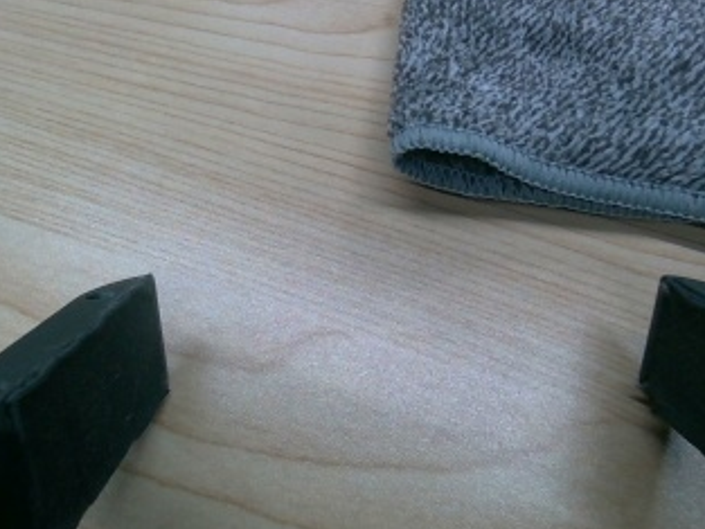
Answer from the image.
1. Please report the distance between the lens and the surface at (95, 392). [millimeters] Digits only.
65
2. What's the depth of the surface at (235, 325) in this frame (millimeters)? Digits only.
103
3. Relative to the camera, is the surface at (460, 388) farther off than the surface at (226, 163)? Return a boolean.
false
